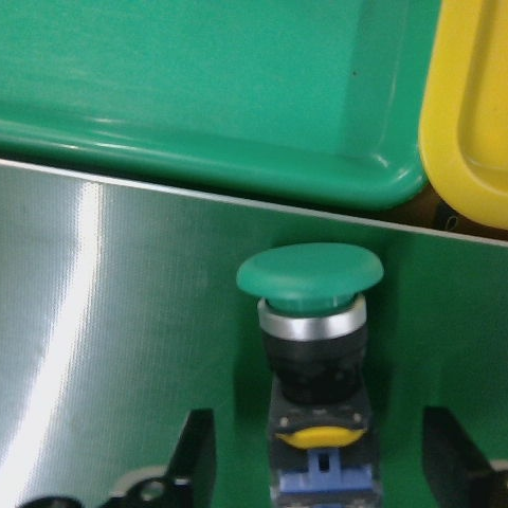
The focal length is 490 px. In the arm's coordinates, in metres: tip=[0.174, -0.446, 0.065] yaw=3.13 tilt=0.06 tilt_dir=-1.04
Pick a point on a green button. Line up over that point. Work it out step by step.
Green button: at (305, 279)
Where the gripper would land: (316, 431)
Offset right in the picture ≈ -0.004 m
Offset up in the picture ≈ 0.053 m
Picture right, in the arm's axes = (cos(yaw), sin(yaw)) = (cos(3.13), sin(3.13)) = (-1.000, 0.012)
Picture up, in the arm's axes = (-sin(yaw), cos(yaw)) = (-0.012, -1.000)
Move = offset right · picture right + offset up · picture up = -0.004 · (-1.000, 0.012) + 0.053 · (-0.012, -1.000) = (0.003, -0.053) m
Goal = tip + move = (0.174, -0.446) + (0.003, -0.053) = (0.177, -0.499) m
Distance to move = √(0.003² + (-0.053)²) = 0.053 m
Lined up already (within 0.02 m)? 0.053 ≥ 0.02, so no
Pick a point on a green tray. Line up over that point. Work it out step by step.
Green tray: at (282, 100)
Where the gripper would land: (316, 431)
Offset right in the picture ≈ -0.010 m
Offset up in the picture ≈ 0.121 m
Picture right, in the arm's axes = (cos(yaw), sin(yaw)) = (cos(3.13), sin(3.13)) = (-1.000, 0.012)
Picture up, in the arm's axes = (-sin(yaw), cos(yaw)) = (-0.012, -1.000)
Move = offset right · picture right + offset up · picture up = -0.010 · (-1.000, 0.012) + 0.121 · (-0.012, -1.000) = (0.009, -0.121) m
Goal = tip + move = (0.174, -0.446) + (0.009, -0.121) = (0.183, -0.567) m
Distance to move = √(0.009² + (-0.121)²) = 0.121 m
Lined up already (within 0.02 m)? 0.121 ≥ 0.02, so no
